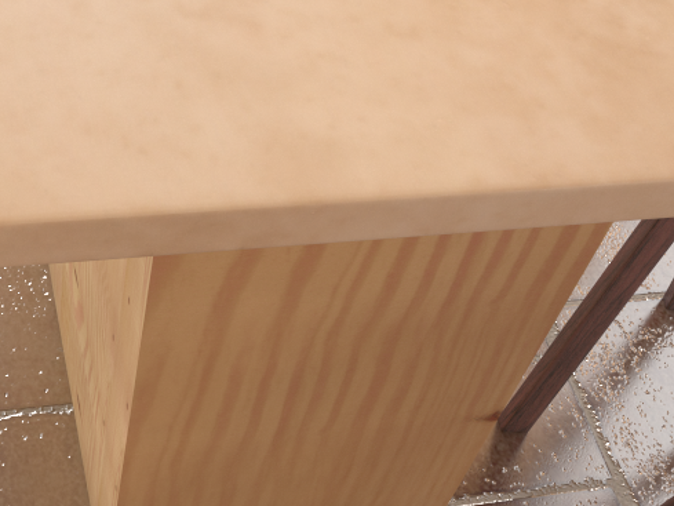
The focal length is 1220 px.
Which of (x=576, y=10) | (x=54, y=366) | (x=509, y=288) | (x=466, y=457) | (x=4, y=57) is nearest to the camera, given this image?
(x=4, y=57)

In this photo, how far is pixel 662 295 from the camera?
2.52 meters

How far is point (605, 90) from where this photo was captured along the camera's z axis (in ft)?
2.77

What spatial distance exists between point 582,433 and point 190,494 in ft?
2.83

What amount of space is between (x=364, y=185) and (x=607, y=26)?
0.26m

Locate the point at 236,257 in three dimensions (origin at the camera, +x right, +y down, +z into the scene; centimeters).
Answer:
(-11, 0, 130)

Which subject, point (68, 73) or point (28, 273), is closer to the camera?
point (68, 73)

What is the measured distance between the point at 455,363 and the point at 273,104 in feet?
2.89

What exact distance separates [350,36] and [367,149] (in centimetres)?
10

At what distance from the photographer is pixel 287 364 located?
149 cm

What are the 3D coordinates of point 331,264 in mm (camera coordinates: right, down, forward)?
(-7, 13, 1357)

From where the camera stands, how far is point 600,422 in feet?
7.47

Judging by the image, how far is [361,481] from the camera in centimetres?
179

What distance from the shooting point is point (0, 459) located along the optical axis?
77.0 inches

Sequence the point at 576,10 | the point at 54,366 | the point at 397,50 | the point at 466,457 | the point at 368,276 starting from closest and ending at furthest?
the point at 397,50 < the point at 576,10 < the point at 368,276 < the point at 466,457 < the point at 54,366

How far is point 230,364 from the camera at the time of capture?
4.78 ft

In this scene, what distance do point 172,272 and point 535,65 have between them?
560 millimetres

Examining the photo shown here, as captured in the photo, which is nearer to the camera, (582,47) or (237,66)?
(237,66)

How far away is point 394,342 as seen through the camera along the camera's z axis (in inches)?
59.7

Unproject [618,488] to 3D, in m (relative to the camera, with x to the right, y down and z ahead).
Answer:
(0.49, 0.42, 2.19)

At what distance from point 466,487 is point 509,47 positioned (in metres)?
1.38

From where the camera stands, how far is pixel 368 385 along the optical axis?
1.58 meters
